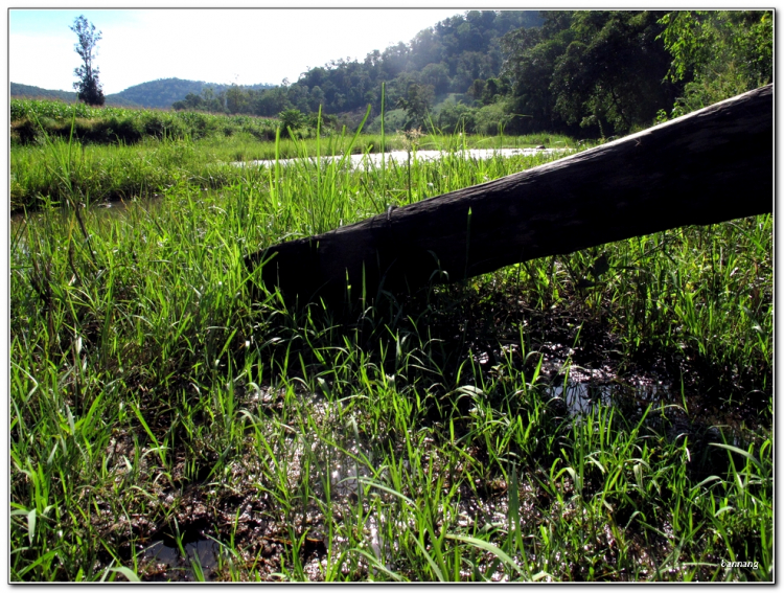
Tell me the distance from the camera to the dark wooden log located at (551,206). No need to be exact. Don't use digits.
Two hundred five centimetres.

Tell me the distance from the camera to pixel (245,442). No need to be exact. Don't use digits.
One hundred seventy-three centimetres.

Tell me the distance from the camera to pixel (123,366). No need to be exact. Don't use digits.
One hundred ninety-three centimetres.

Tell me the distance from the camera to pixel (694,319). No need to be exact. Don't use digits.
Two hundred six centimetres.

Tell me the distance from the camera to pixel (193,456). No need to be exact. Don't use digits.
One hundred sixty-eight centimetres.

